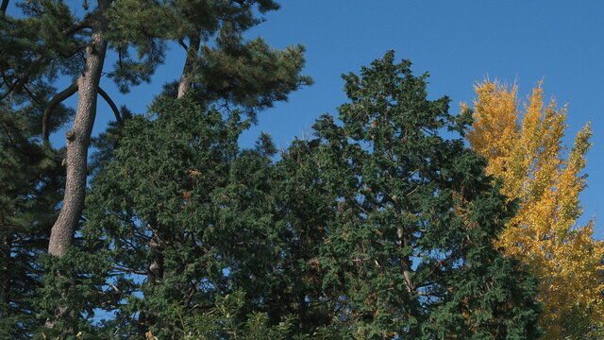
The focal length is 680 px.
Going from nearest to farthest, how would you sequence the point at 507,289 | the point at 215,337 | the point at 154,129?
the point at 215,337
the point at 507,289
the point at 154,129

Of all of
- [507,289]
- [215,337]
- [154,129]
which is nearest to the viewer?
[215,337]

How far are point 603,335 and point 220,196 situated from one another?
25.0ft

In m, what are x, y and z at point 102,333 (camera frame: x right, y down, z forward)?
(-3.18, 2.61, 10.77)

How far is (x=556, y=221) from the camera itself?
12.5 metres

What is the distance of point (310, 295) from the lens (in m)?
13.4

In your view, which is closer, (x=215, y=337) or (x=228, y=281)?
(x=215, y=337)

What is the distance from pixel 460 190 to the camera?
1212cm

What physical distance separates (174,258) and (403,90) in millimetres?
5273

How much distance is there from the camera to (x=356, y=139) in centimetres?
1274

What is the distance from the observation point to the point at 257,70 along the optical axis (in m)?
14.6

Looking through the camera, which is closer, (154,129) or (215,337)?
(215,337)

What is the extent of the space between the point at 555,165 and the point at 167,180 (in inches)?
298

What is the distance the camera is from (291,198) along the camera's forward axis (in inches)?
520

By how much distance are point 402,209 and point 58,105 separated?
9777 millimetres

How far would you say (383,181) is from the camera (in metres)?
12.0

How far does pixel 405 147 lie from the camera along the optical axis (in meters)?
12.2

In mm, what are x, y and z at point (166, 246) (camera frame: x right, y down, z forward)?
(-2378, 1350, 11875)

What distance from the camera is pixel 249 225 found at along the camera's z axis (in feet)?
37.6

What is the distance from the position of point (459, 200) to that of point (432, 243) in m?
0.90

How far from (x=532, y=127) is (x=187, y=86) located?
7243 mm

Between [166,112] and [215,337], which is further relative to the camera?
[166,112]

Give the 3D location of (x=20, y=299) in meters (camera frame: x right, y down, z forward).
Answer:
(-5.97, 2.75, 14.34)
